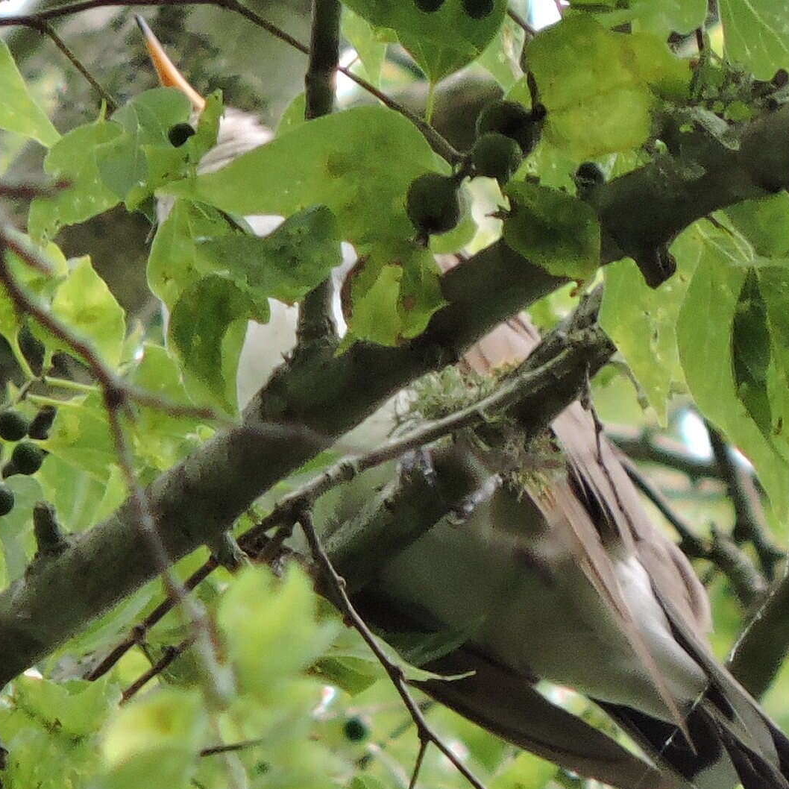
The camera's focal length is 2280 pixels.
Estimate depth: the green leaf near (330, 173). No need to be exact. -> ~493 millimetres.
The spot at pixel (771, 291) is how far from the camera? No need to be exact. -> ~510 millimetres.
Tell me how far into the scene the spot at pixel (42, 761) sits, measured from the camera. No need to be exact. -> ~541 millimetres.
distance from camera to the spot at pixel (580, 231)? No need to be exact. -> ~497 millimetres.
Tell me the distance from the camera to the spot at pixel (99, 141). No need to be exact. -> ~547 millimetres.
Could you work out the distance between the spot at pixel (771, 291) and the green leaf near (330, 173)? No need to be exact. -> ~102 millimetres.
need distance the spot at pixel (580, 231) to the spot at pixel (99, 141)
No need to be exact. -> ~126 millimetres.
